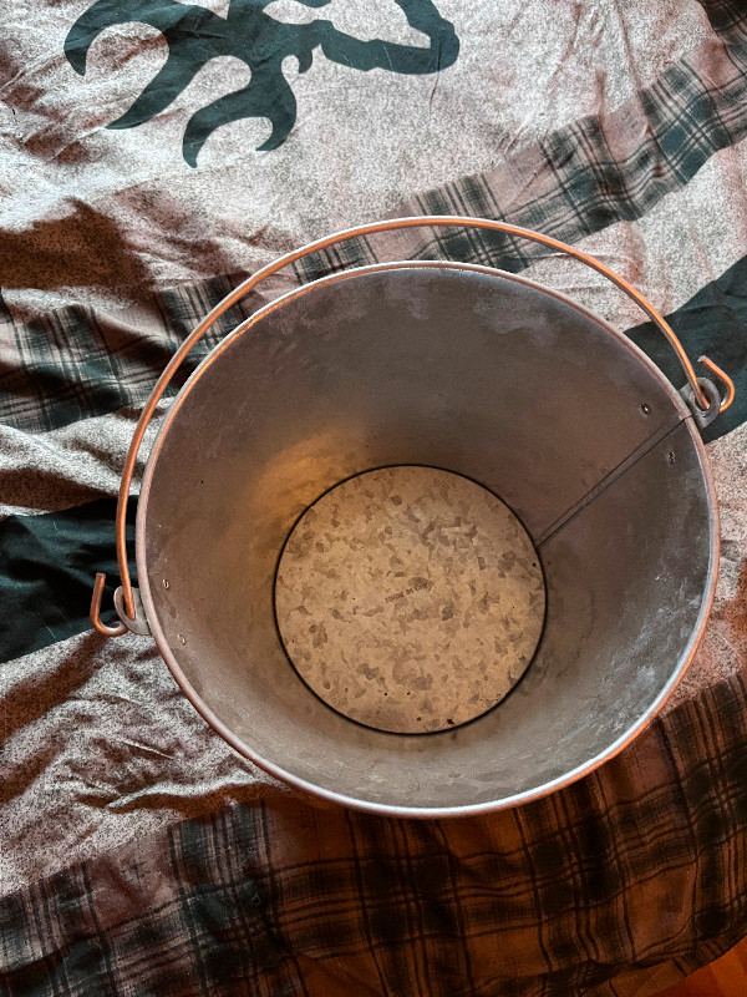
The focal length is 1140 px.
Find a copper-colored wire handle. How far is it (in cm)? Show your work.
Position in the image: (325, 244)
Endpoints: (131, 449), (609, 269)
Span in pixels = √((609 - 131)² + (449 - 269)²) = 511 px
True span ≈ 25.8 cm
Depth = focal length × true span / span in pixels = 1140 × 25.8 / 511 = 57.6 cm
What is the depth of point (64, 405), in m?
0.737
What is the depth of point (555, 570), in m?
0.717
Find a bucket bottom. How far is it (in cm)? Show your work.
Position in the image: (410, 600)
Endpoints: (285, 545), (532, 652)
Span in pixels = √((532 - 285)² + (652 - 545)²) = 269 px
True span ≈ 16.8 cm
Depth = focal length × true span / span in pixels = 1140 × 16.8 / 269 = 71.2 cm
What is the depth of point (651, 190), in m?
0.788
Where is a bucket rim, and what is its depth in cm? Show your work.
Position in the image: (369, 803)
Endpoints: (140, 514), (712, 603)
Span in pixels = √((712 - 140)² + (603 - 514)²) = 579 px
True span ≈ 27.5 cm
Depth = focal length × true span / span in pixels = 1140 × 27.5 / 579 = 54.1 cm
